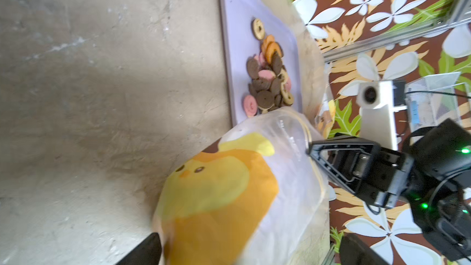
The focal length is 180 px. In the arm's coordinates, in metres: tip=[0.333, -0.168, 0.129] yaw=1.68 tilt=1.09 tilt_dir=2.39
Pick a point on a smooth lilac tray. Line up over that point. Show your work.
Smooth lilac tray: at (243, 7)
Going straight down, the gripper lands at: (143, 214)
Error right in the picture: about 0.122 m
Error up in the picture: about 0.275 m
Picture right, in the arm's axes = (cos(yaw), sin(yaw)) = (cos(1.68), sin(1.68)) = (-0.109, 0.994)
Picture up, in the arm's axes = (-sin(yaw), cos(yaw)) = (-0.994, -0.109)
Move = error right * picture right + error up * picture up = 0.122 * (-0.109, 0.994) + 0.275 * (-0.994, -0.109) = (-0.287, 0.091) m
Goal = tip + move = (0.333, -0.168) + (-0.287, 0.091) = (0.046, -0.077) m
Distance to move = sqrt((-0.287)^2 + 0.091^2) = 0.301 m
Already lined up (within 0.02 m)? 0.301 >= 0.02, so no
